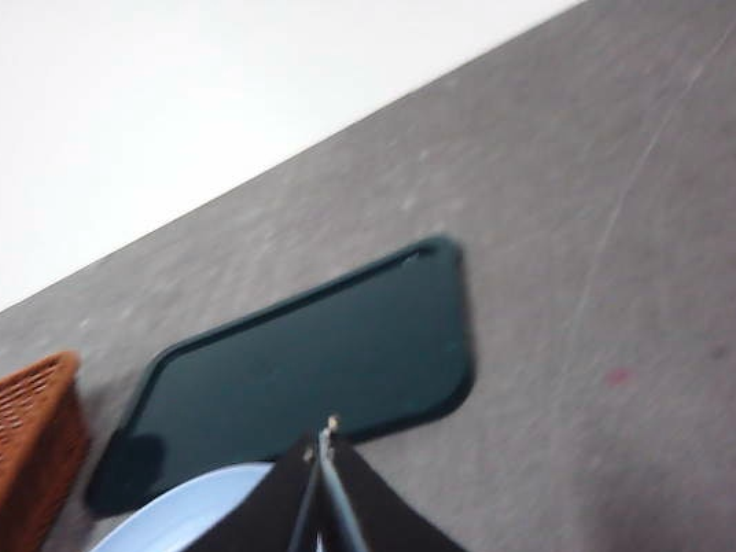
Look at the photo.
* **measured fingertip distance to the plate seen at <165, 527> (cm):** 20.1
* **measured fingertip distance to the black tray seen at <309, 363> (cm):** 26.4
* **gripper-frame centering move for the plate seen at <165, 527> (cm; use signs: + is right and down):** [-7.5, 12.5]
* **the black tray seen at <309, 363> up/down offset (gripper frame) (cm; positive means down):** 8.8
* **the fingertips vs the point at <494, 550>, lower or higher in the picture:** higher
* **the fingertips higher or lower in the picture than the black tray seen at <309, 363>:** lower
